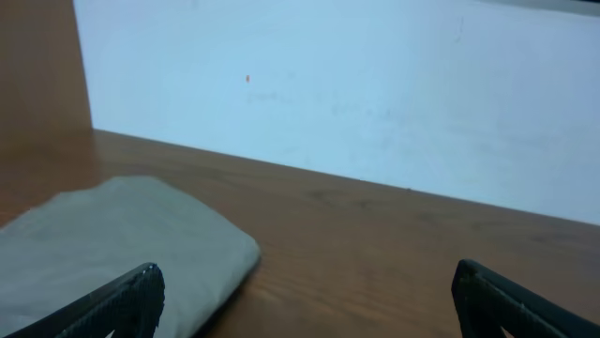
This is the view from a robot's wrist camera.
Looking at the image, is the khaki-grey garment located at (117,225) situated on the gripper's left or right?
Left.

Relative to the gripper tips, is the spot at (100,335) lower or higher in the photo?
Lower.

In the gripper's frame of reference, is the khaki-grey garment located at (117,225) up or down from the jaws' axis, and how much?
Down by 115 mm.

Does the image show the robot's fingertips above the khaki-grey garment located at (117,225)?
No.

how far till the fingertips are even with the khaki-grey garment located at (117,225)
~179 mm.

